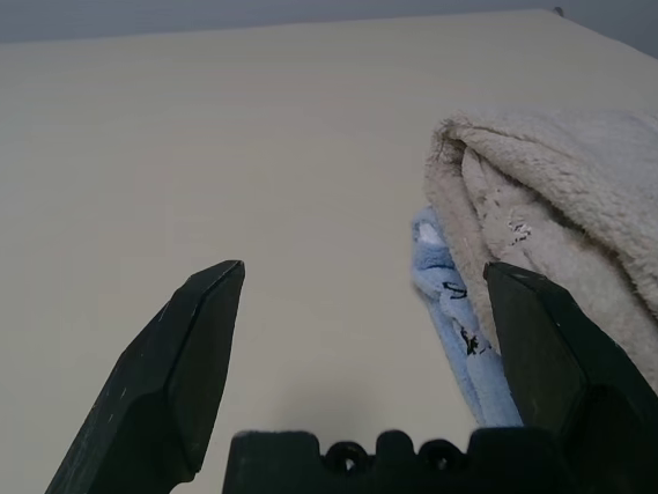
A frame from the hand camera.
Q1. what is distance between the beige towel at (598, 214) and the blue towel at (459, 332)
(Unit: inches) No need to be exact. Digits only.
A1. 3

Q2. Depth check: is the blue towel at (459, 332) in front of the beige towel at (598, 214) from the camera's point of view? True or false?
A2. False.

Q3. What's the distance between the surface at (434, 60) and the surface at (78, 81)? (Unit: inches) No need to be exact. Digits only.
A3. 19

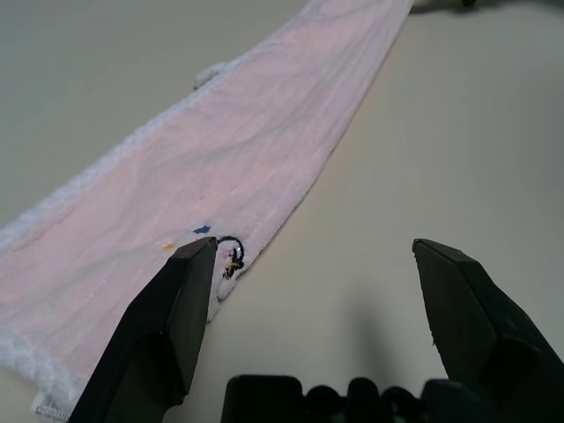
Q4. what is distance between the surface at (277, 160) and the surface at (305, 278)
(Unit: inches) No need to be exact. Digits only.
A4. 3

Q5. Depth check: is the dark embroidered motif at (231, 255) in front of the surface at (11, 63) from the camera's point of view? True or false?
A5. True.

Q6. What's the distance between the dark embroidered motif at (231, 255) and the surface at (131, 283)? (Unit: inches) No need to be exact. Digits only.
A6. 2

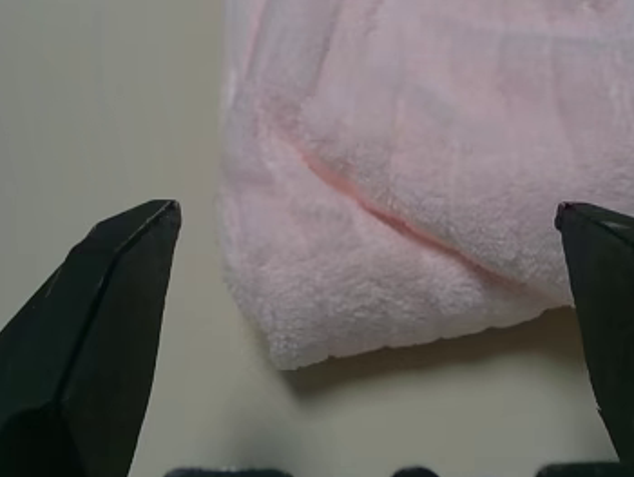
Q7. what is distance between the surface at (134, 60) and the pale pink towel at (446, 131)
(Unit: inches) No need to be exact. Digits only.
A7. 5

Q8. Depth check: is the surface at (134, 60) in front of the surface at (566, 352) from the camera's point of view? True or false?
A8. False.

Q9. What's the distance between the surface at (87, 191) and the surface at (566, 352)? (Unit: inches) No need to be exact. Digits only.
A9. 5

